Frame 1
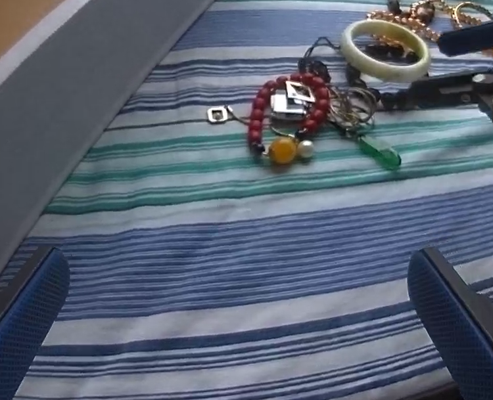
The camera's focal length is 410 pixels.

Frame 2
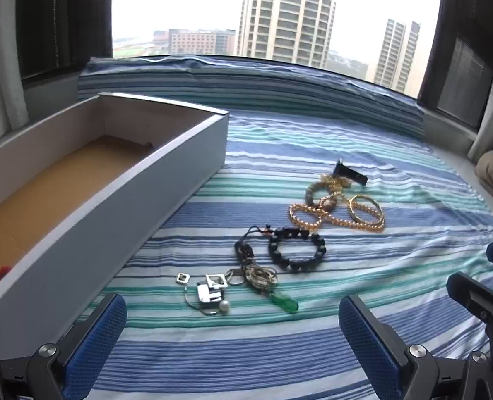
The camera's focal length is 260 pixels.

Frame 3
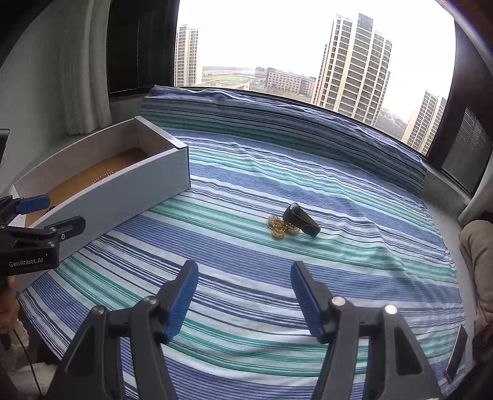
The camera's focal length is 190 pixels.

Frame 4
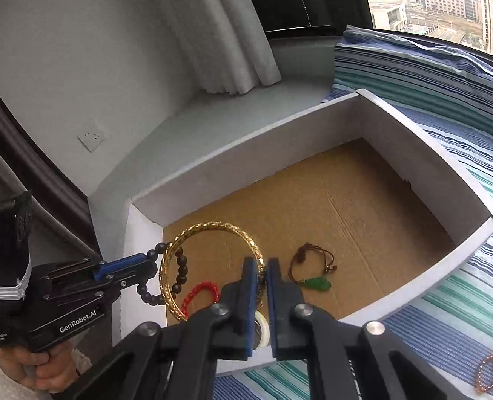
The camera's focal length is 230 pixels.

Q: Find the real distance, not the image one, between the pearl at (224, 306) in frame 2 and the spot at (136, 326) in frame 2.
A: 93 mm
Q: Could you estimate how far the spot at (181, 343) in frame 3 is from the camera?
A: 189 mm
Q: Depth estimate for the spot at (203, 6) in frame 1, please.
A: 328 mm
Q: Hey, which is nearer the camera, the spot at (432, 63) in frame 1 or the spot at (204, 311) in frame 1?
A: the spot at (204, 311) in frame 1
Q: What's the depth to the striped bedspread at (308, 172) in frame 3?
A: 494 mm
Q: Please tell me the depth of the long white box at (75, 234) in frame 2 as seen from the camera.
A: 181 mm
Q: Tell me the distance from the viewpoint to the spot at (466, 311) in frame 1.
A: 84 mm
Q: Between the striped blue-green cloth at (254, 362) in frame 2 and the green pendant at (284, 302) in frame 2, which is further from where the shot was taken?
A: the green pendant
